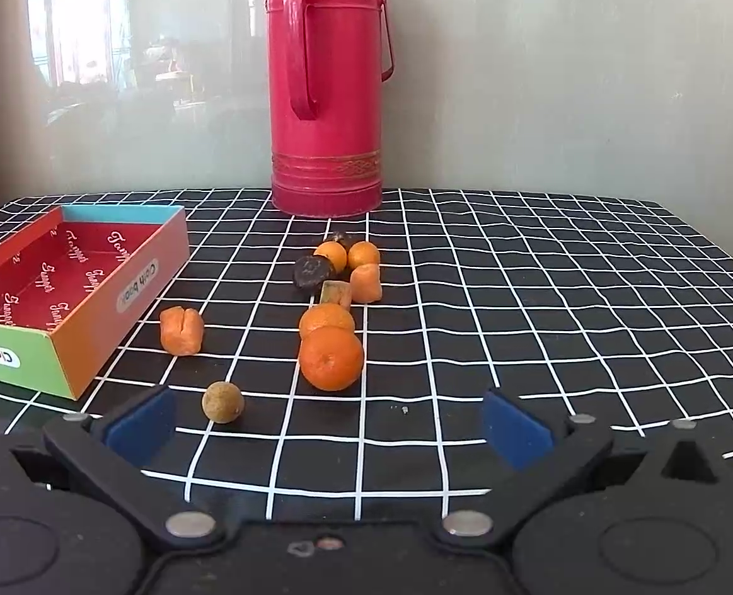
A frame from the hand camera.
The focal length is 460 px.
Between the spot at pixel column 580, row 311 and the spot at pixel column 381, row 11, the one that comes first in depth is the spot at pixel column 580, row 311.
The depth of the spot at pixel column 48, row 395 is 10.4 inches.
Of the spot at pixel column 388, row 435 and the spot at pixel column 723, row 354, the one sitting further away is the spot at pixel column 723, row 354.
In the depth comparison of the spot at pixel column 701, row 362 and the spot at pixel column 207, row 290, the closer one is the spot at pixel column 701, row 362.
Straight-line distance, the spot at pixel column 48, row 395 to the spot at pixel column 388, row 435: 9.1 inches.
